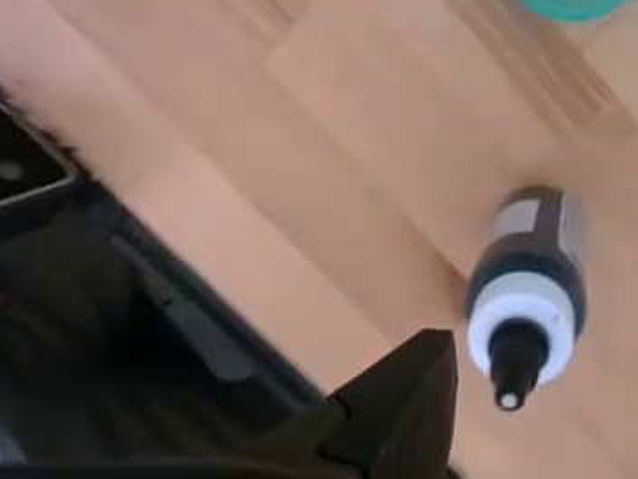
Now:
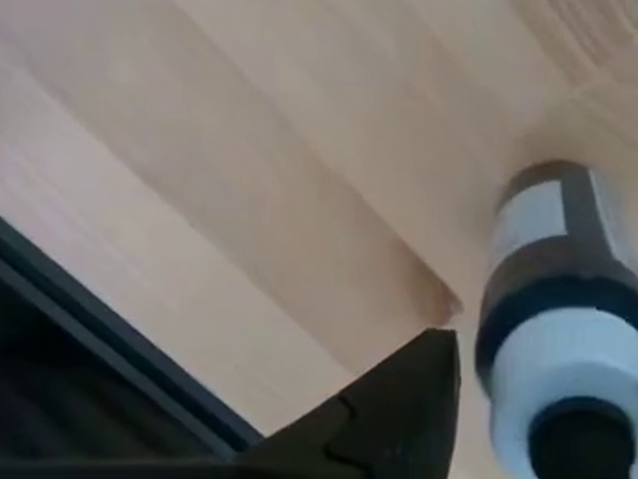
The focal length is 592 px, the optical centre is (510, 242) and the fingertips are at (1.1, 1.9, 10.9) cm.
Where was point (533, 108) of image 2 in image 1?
[527, 153]
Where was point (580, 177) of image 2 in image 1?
[554, 198]
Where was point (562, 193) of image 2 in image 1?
[538, 207]
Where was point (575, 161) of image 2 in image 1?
[555, 188]
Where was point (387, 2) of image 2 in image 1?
[428, 84]
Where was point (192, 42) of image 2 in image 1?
[297, 115]
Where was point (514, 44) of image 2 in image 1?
[515, 111]
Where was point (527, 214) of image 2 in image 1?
[512, 218]
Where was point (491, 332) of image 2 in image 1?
[473, 292]
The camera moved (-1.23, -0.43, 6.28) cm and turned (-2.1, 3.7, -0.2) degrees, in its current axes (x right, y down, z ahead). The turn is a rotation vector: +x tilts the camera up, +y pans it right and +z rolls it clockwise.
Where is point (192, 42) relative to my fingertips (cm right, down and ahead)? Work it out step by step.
Same point in image 1: (297, 115)
Lens distortion: small
Without the rotation = (297, 115) rotated by (2.1, -3.7, 0.2) degrees = (251, 88)
Shift in x = 251 − 192 = 59 px
Pixels from centre = 251 − 510 = -259 px
Depth = (focal length × move right − pixels from centre × move ahead) ÷ shift = (592 × (-1.23) − (-259) × 6.28) ÷ 59 = (-728.16 − (-1626.52)) ÷ 59 = 898.36 ÷ 59 = 15.2 cm
Right of the camera = (x − centre x) × depth ÷ focal length = (192 − 510) × 15.2 ÷ 592 = -8.2 cm
Down from the camera = (y − centre y) × depth ÷ focal length = (42 − 242) × 15.2 ÷ 592 = -5.1 cm
From the fingertips = (right, down, depth) − fingertips = (-8.2, -5.1, 15.2) − (1.1, 1.9, 10.9) = (-9.3, -7.0, 4.3) cm
Between the fingers? no
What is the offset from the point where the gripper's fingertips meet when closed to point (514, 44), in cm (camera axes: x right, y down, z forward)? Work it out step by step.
Same point in image 1: (515, 111)
Lens distortion: small
Without the rotation = (515, 111) rotated by (2.1, -3.7, 0.2) degrees = (477, 88)
Shift in y = 88 − 44 = 44 px
Pixels from centre = 88 − 242 = -154 px
Depth = (focal length × move down − pixels from centre × move ahead) ÷ shift = (592 × (-0.43) − (-154) × 6.28) ÷ 44 = (-254.56 − (-967.12)) ÷ 44 = 712.56 ÷ 44 = 16.2 cm
Right of the camera = (x − centre x) × depth ÷ focal length = (514 − 510) × 16.2 ÷ 592 = 0.1 cm
Down from the camera = (y − centre y) × depth ÷ focal length = (44 − 242) × 16.2 ÷ 592 = -5.4 cm
From the fingertips = (right, down, depth) − fingertips = (0.1, -5.4, 16.2) − (1.1, 1.9, 10.9) = (-1.0, -7.3, 5.3) cm
Between the fingers? no
